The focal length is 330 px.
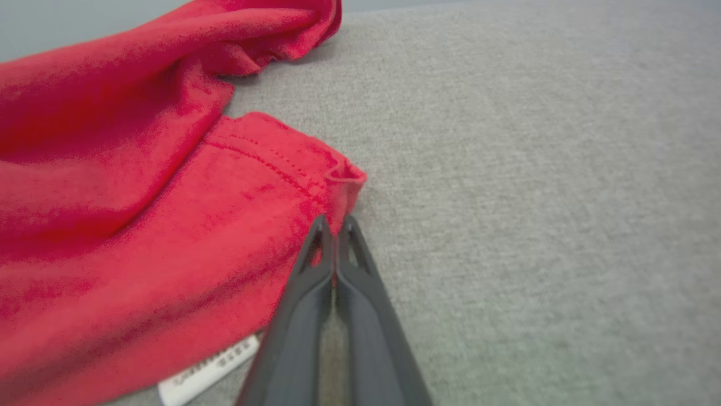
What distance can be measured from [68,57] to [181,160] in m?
0.054

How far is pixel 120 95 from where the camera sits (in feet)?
0.421

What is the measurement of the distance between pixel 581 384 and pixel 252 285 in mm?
88

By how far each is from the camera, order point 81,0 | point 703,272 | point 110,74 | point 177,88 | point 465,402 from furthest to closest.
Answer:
point 81,0 → point 177,88 → point 110,74 → point 703,272 → point 465,402

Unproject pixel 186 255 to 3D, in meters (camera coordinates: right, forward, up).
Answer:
(-0.053, 0.096, -0.016)

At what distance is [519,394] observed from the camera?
0.079m

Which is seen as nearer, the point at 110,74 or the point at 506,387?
the point at 506,387

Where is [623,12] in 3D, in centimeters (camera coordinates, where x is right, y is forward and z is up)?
(17.3, 22.1, 12.5)

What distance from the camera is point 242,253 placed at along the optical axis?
9.5cm

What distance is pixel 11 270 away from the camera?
86mm

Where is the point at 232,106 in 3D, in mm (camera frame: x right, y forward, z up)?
(-62, 156, 47)

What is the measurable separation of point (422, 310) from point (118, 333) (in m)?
0.081

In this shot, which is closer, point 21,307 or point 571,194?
point 21,307

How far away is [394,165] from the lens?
12.6 centimetres

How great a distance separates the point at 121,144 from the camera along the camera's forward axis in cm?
12.8

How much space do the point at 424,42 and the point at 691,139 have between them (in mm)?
131

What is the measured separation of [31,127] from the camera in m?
0.111

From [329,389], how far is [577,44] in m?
0.214

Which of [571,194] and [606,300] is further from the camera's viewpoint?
[571,194]

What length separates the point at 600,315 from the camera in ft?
0.298

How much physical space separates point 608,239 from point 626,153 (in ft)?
0.150

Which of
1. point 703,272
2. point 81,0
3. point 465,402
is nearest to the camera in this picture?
point 465,402

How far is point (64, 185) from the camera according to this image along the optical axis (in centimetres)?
10.3
